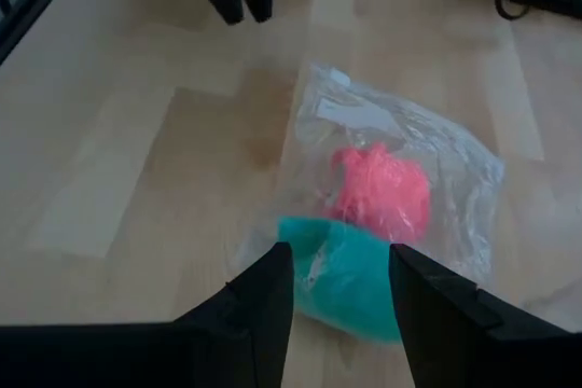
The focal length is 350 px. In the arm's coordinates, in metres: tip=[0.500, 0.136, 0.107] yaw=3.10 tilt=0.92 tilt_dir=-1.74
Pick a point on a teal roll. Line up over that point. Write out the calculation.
Teal roll: at (334, 282)
Going straight down, the gripper lands at: (309, 303)
Gap right in the picture ≈ 0.011 m
Gap up in the picture ≈ 0.007 m
Picture right, in the arm's axes = (cos(yaw), sin(yaw)) = (cos(3.10), sin(3.10)) = (-0.999, 0.042)
Picture up, in the arm's axes = (-sin(yaw), cos(yaw)) = (-0.042, -0.999)
Move = gap right × picture right + gap up × picture up = 0.011 × (-0.999, 0.042) + 0.007 × (-0.042, -0.999) = (-0.011, -0.007) m
Target = tip + move = (0.500, 0.136) + (-0.011, -0.007) = (0.489, 0.129) m
Length of the move = √((-0.011)² + (-0.007)²) = 0.013 m
Lined up already (within 0.02 m)? 0.013 < 0.02, so yes
